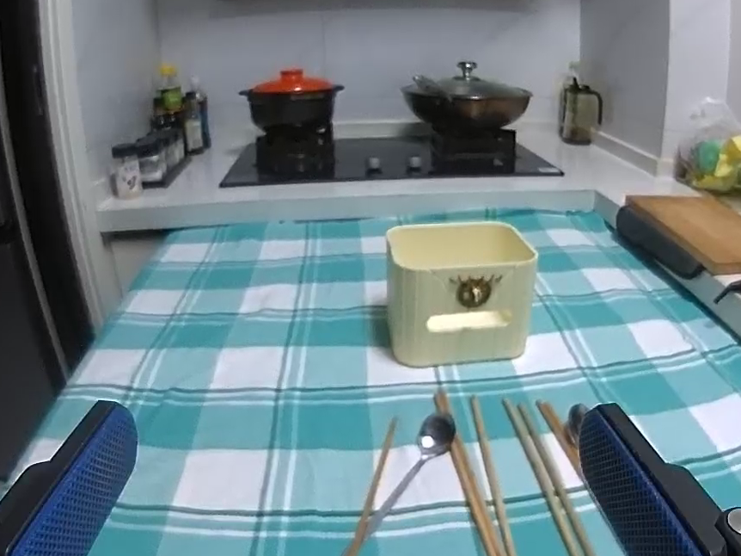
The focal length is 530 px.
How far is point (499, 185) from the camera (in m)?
1.042
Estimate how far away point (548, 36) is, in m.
1.436
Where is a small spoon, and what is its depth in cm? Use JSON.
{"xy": [437, 429], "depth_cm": 47.4}
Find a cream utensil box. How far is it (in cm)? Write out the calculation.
Location: (462, 281)
Edge pixels: (388, 296), (533, 290)
Apparent size = √((533 - 388)² + (296 - 290)²) = 145 px
Real size ≈ 16.2 cm
Distance from the camera = focal length · real size / apparent size = 530 · 16.2 / 145 = 59.2 cm
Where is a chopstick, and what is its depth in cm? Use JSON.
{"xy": [366, 511], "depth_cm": 40.2}
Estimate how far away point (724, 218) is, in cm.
78.2
